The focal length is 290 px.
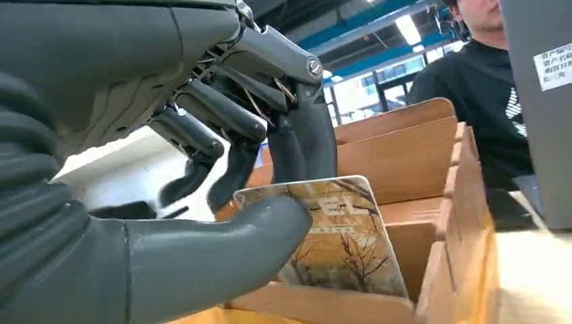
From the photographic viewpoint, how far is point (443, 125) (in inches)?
7.32

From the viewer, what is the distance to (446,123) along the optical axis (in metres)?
0.185

